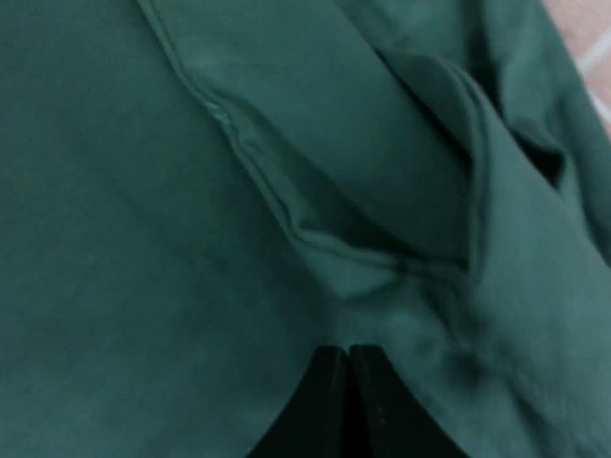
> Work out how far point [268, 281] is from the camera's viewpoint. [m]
0.164 m
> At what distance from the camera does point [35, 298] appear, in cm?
16.4 cm
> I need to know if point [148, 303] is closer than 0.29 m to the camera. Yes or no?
yes
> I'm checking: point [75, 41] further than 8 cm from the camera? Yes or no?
yes
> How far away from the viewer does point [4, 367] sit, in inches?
6.4 in
